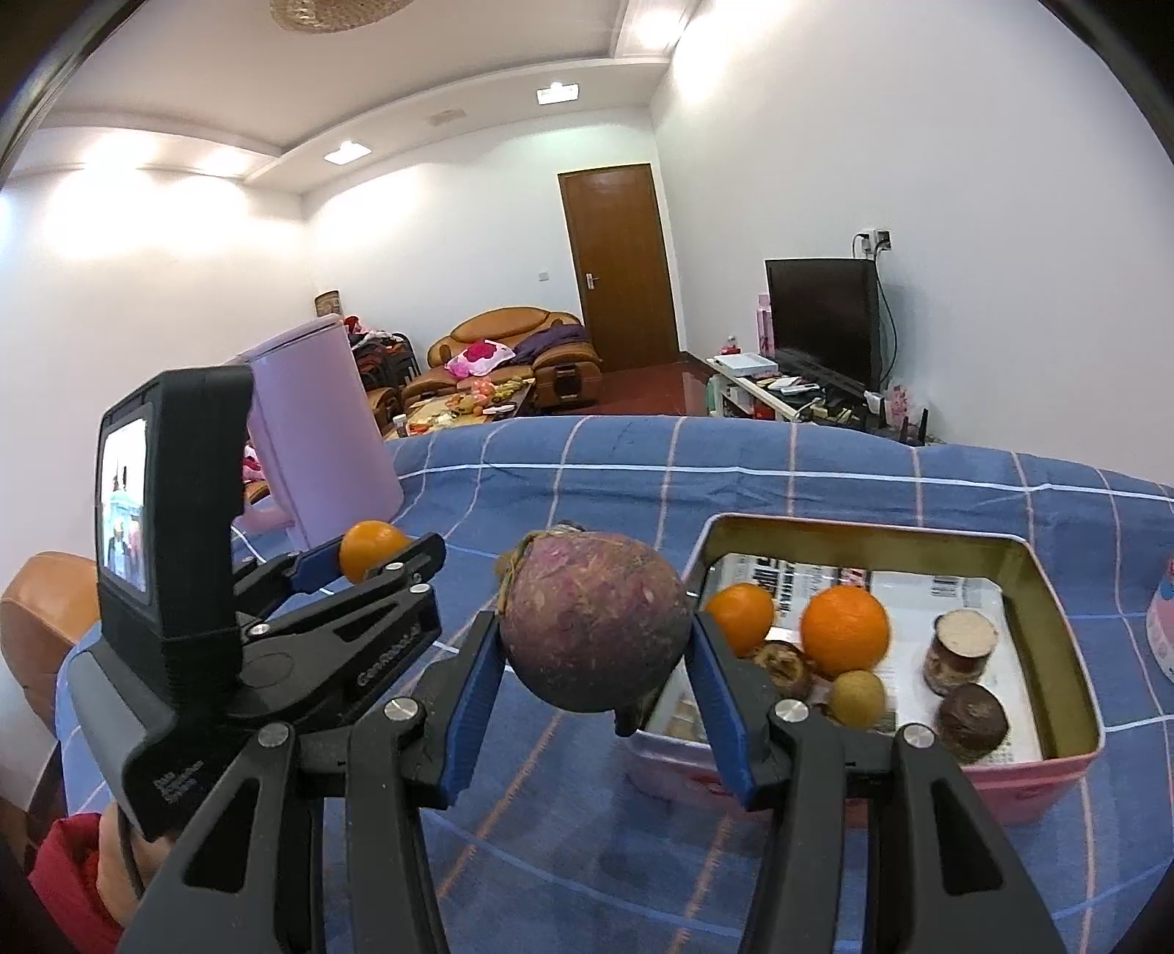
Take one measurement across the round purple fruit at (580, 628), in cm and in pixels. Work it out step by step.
Actual size ≈ 4.5 cm
Endpoints: (548, 703), (622, 535)
Size in pixels = sqrt((622 - 548)^2 + (703 - 535)^2) = 184 px
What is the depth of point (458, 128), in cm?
299.6
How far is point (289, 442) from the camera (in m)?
0.338
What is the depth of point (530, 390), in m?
2.417
